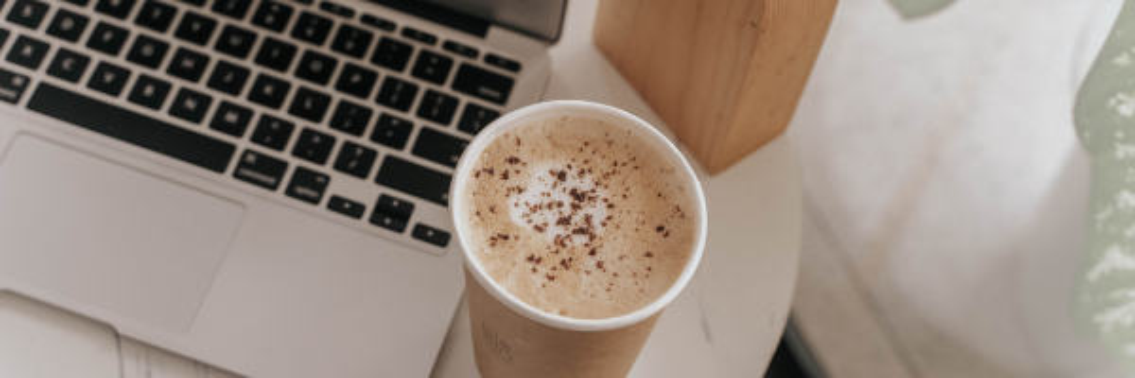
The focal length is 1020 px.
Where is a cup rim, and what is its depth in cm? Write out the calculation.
Position in the image: (594, 114)
Edge pixels: (475, 138), (685, 284)
Size in the image = √((685 - 475)² + (284 - 138)²) = 256 px
Physical size ≈ 8.6 cm
Depth = focal length × physical size / size in the image = 1020 × 8.6 / 256 = 34.3 cm
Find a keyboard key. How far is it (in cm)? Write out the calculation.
Position in the image: (133, 127)
Edge pixels: (33, 95), (229, 159)
Size in the image = √((229 - 33)² + (159 - 95)²) = 206 px
Physical size ≈ 9.0 cm
Depth = focal length × physical size / size in the image = 1020 × 9.0 / 206 = 44.6 cm
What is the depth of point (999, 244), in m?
0.598
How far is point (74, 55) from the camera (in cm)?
45.1
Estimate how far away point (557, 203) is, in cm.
34.2
